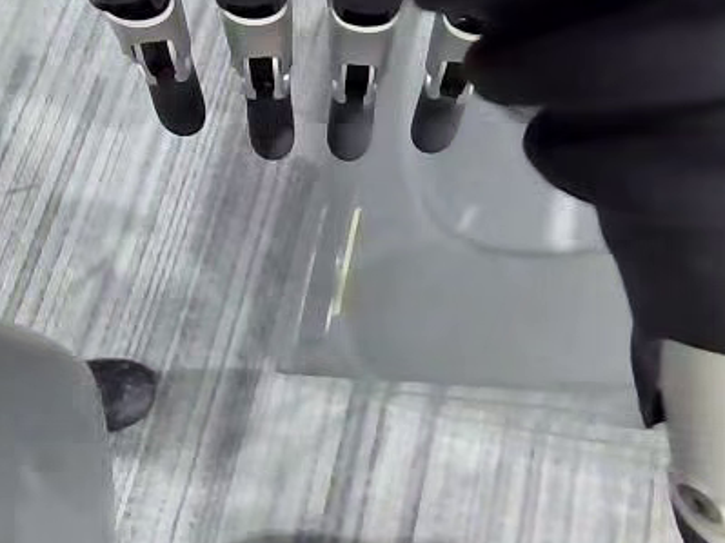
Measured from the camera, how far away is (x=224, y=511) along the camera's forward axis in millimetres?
539

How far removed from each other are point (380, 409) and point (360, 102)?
47.9 cm

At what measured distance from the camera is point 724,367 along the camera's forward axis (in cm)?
6.8

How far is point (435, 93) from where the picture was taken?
133 millimetres

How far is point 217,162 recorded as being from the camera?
1.848ft

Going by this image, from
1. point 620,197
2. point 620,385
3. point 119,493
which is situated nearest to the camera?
point 620,197

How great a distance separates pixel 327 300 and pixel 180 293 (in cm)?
14.6

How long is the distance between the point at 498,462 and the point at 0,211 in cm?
56.3

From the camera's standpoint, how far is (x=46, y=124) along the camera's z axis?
1.716 ft

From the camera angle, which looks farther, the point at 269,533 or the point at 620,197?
the point at 269,533

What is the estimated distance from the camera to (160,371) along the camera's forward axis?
53.3 cm

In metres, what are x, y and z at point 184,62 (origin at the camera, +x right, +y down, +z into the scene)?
(-0.048, -0.056, 0.145)

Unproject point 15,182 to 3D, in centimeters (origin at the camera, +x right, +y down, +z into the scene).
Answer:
(-32.1, -8.3, 51.2)

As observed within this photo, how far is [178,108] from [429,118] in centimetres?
7.4

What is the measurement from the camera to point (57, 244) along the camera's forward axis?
0.516m

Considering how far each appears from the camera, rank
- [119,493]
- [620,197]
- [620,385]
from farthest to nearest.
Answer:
[119,493] → [620,385] → [620,197]

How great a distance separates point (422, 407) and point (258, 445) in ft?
0.574

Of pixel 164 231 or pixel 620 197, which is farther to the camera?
pixel 164 231

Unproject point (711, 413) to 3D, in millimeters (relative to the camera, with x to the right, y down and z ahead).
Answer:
(46, 19, 73)

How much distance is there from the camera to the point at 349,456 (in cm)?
57.7

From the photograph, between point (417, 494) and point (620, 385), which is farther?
point (417, 494)

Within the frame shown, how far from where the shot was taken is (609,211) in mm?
65

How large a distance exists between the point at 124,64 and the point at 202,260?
21.5 centimetres
